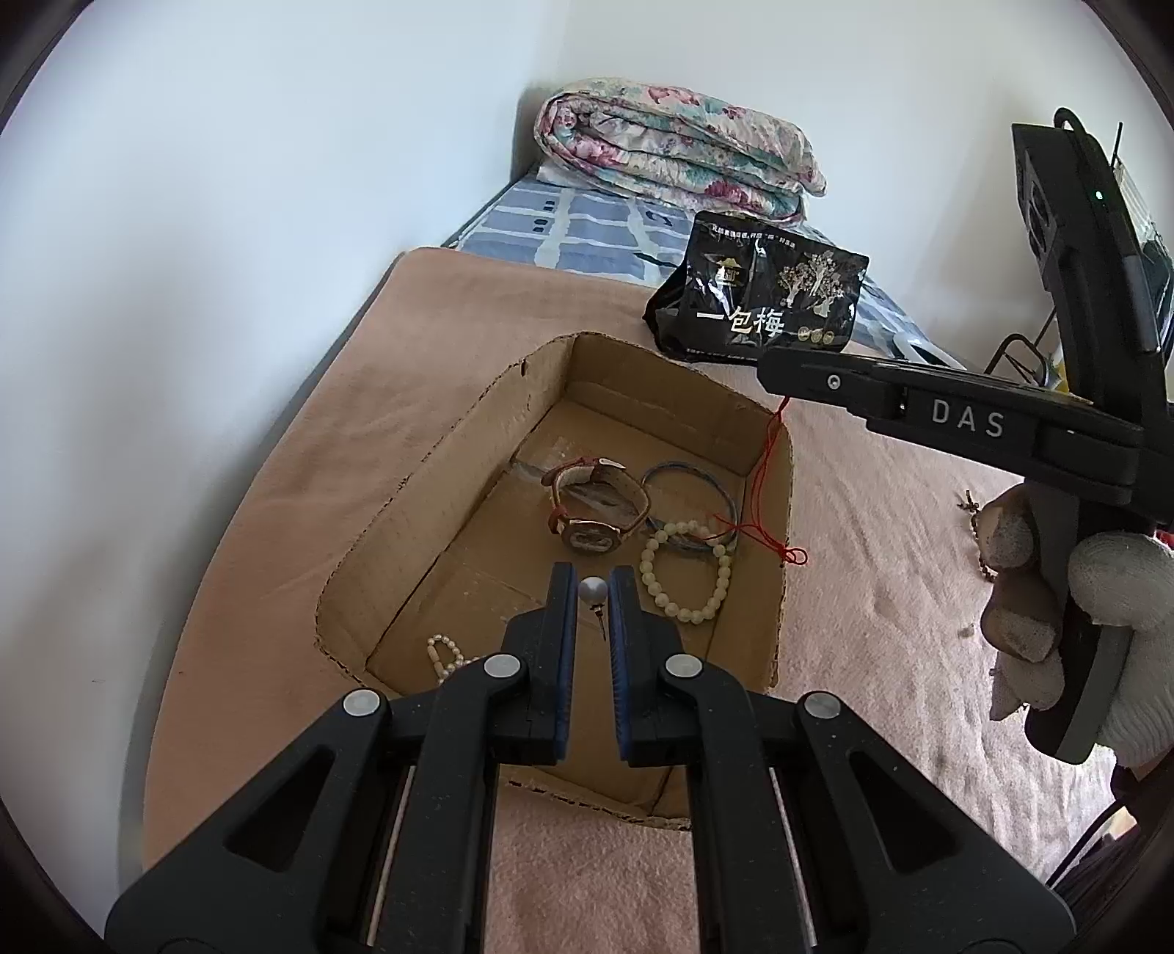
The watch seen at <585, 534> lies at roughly 0.24 meters from the camera.
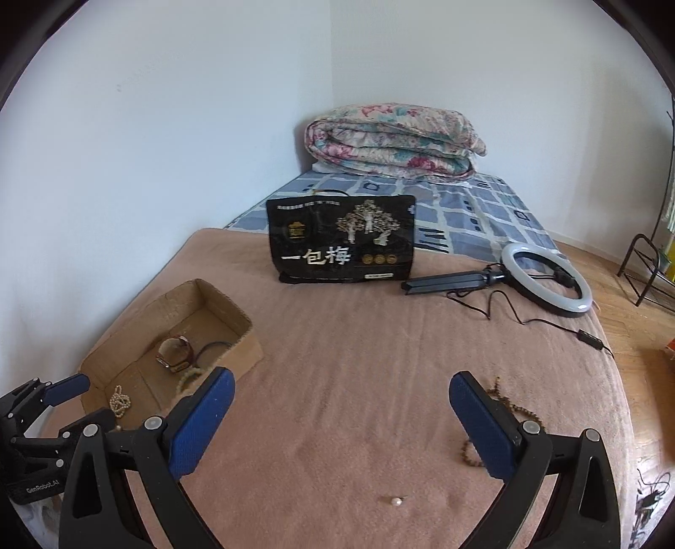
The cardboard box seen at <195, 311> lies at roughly 0.39 meters from the camera.
